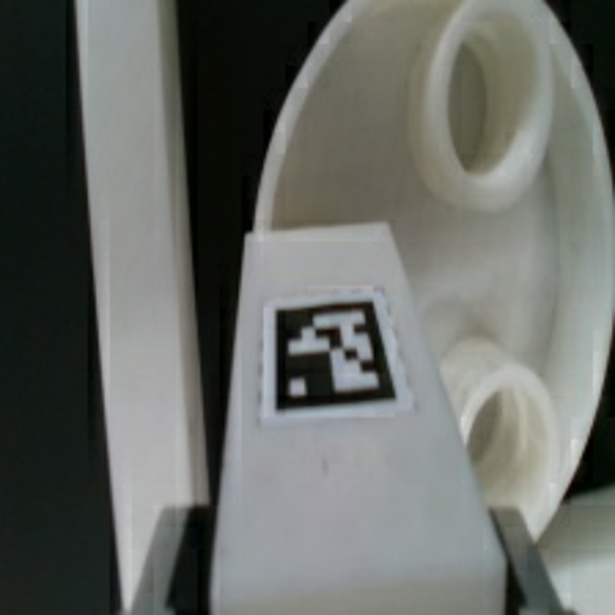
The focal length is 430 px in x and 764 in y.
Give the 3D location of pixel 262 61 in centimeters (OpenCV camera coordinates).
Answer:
(-1.6, -4.5, 14.4)

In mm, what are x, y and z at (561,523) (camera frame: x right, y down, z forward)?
(85, 42, 148)

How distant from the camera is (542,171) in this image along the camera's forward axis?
15.0cm

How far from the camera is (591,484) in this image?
16.0 cm

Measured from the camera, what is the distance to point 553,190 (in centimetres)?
15.1

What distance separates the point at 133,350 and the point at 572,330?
0.14 metres

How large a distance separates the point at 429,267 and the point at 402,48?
0.137 ft

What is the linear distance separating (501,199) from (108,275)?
0.12 metres

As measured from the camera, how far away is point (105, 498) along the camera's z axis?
0.14 m

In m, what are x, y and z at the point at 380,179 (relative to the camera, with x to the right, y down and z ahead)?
(0.023, -0.023, 0.145)

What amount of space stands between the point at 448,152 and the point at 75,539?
0.14 m

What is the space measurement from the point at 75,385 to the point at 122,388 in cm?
3.5

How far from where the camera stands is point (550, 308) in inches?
5.99

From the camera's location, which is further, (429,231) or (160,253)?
(429,231)

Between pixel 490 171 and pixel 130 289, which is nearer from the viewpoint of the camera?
pixel 130 289

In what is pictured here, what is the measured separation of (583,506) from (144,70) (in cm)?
16.3

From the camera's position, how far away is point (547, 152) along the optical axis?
149 mm

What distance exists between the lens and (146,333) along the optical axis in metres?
0.12

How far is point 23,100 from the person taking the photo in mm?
136

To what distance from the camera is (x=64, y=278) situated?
0.14 metres

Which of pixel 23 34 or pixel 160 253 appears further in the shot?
pixel 23 34
